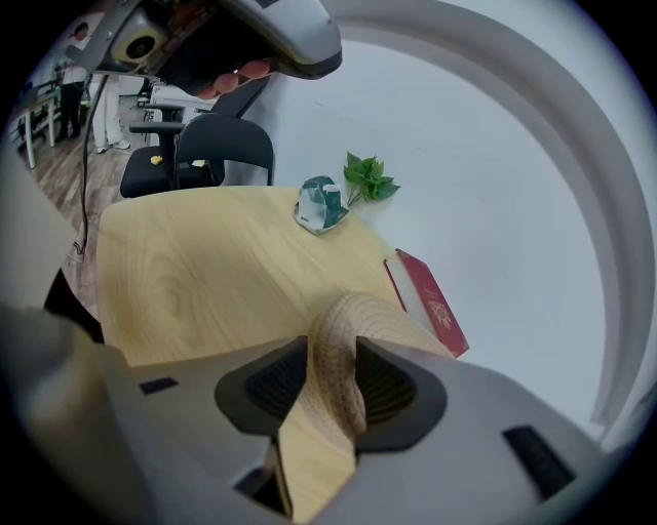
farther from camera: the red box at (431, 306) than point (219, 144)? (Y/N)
N

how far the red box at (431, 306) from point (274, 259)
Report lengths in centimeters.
33.1

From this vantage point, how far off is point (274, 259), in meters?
0.222

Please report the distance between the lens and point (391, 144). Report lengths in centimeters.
40.9

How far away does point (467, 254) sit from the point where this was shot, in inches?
15.1

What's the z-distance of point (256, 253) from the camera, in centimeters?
21.1

